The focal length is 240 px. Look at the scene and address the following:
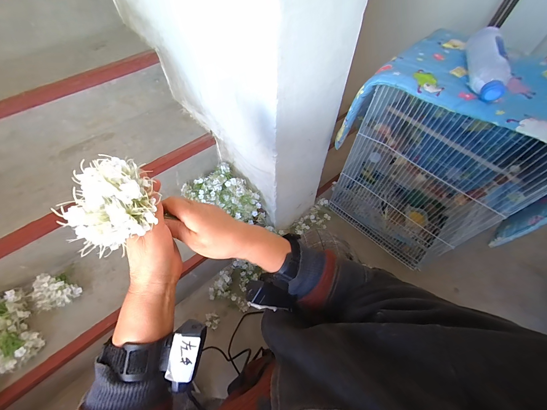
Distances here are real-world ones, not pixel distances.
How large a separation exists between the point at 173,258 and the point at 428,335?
10.71 inches

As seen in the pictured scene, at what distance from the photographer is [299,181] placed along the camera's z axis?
2.532ft

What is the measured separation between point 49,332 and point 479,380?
0.913 m

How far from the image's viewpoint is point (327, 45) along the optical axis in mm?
446

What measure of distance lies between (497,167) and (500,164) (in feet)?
0.052

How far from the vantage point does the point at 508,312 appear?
2.857 ft

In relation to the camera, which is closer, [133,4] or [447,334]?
[447,334]

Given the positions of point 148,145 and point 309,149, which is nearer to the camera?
point 309,149

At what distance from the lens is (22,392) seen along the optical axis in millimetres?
596

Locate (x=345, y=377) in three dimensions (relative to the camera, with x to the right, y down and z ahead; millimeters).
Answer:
(64, 152, 208)

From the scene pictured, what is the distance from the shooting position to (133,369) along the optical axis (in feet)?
0.801

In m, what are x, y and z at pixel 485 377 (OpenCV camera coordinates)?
(0.148, 0.121, 0.165)

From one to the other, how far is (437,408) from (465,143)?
25.28 inches

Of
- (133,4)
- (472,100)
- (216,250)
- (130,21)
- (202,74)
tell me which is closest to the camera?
(216,250)

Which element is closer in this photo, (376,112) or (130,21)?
(376,112)

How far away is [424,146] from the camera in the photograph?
0.707m

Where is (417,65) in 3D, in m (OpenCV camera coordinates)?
(0.327, -0.316, 0.534)

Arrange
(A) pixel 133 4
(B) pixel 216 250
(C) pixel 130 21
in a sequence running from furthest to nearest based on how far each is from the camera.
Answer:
(C) pixel 130 21 > (A) pixel 133 4 > (B) pixel 216 250

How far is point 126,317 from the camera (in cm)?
25.7

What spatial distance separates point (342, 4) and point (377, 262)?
0.835 metres

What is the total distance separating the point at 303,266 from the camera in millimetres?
316

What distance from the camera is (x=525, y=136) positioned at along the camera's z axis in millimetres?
428

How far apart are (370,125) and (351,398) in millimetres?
646
